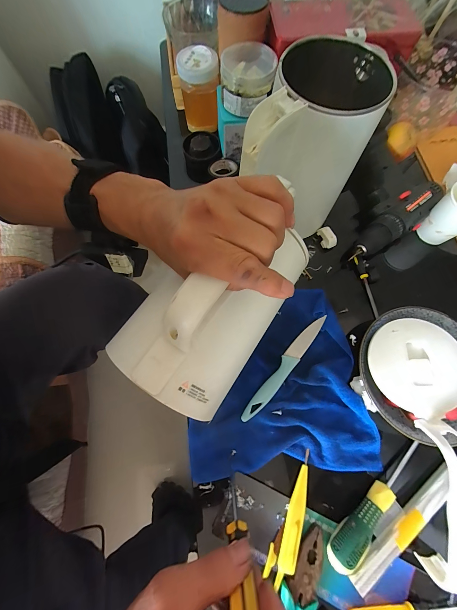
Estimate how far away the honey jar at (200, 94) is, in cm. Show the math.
Opposite edges: (196, 45), (202, 131)
Physical span: about 16.2 cm
Span in the image = sqrt((202 - 196)^2 + (131 - 45)^2) = 86 px
Focal length: about 250 px
Depth = focal length * physical span / span in the image = 250 * 16.2 / 86 = 47.1 cm
